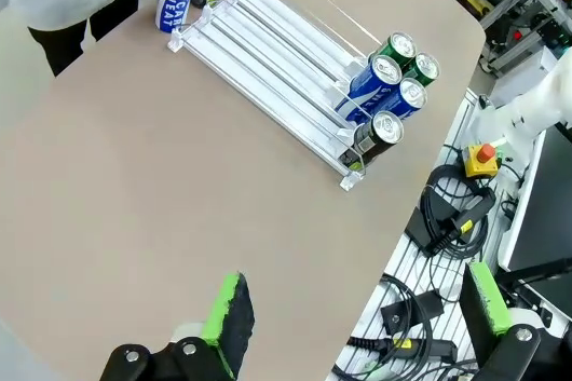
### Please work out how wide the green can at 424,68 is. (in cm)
4.9

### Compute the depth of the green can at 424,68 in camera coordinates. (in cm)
60.5

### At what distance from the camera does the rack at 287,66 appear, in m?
0.656

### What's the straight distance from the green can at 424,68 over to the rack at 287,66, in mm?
232

